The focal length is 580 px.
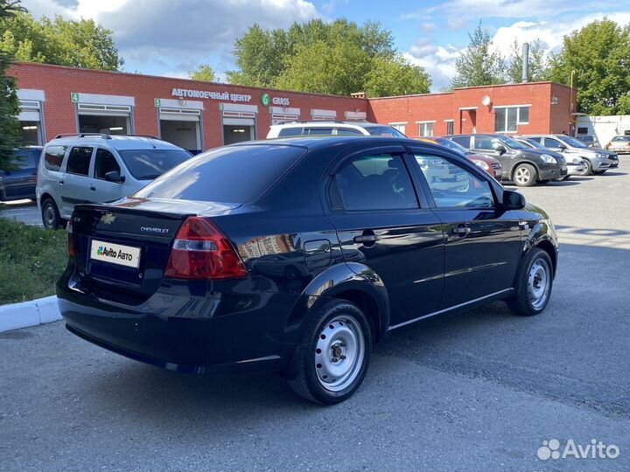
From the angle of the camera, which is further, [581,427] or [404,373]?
[404,373]

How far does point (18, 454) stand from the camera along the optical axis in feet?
10.2

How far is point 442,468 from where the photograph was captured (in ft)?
9.66

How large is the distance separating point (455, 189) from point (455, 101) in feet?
122

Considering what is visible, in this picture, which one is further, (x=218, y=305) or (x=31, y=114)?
(x=31, y=114)

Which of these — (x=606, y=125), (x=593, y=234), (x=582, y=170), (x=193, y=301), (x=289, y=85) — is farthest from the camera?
(x=289, y=85)

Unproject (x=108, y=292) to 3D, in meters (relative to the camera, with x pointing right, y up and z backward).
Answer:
(-1.28, -0.35, -3.58)

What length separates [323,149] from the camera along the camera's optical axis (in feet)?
12.9

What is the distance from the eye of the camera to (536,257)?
5527 mm

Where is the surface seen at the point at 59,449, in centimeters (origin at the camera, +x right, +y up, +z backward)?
(-140, -117, -317)

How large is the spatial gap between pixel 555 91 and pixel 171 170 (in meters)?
37.7

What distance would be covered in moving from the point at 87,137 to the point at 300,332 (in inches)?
343

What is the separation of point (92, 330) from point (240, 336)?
3.45 feet

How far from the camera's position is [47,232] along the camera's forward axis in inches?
316

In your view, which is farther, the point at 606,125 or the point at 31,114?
the point at 606,125

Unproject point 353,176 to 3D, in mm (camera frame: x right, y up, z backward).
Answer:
(270, 415, -4008)

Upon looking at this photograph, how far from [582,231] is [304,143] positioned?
26.1 ft

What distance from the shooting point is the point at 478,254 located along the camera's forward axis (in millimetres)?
4742

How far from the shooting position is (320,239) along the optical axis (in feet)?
11.6

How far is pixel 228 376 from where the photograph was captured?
4.18m

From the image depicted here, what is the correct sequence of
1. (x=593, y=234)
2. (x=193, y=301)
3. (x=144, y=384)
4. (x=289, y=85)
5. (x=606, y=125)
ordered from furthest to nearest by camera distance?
(x=289, y=85), (x=606, y=125), (x=593, y=234), (x=144, y=384), (x=193, y=301)

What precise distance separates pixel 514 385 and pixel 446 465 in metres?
1.20

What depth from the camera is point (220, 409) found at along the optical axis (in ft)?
12.1
